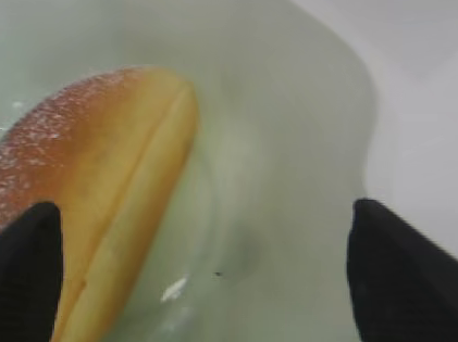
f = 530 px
Question: Which of the image's two halves, left or right, should you print if you want the bread located at (101, 181) out of the print?
Answer: Right.

Question: Once the photo is flipped left to right, which side of the frame holds the bread located at (101, 181), right or left?
Answer: Right.

